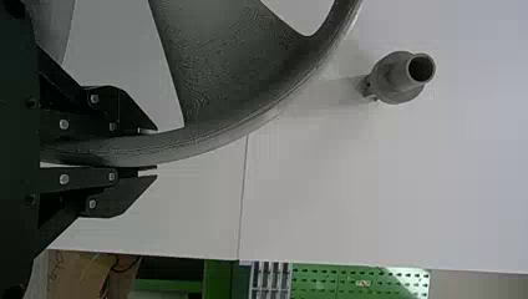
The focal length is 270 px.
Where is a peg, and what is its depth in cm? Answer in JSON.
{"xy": [401, 77], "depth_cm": 32.8}
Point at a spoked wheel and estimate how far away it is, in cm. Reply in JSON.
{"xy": [218, 69], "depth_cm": 14.7}
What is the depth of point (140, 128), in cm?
13.6
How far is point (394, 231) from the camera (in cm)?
44.1
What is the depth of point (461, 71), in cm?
44.9
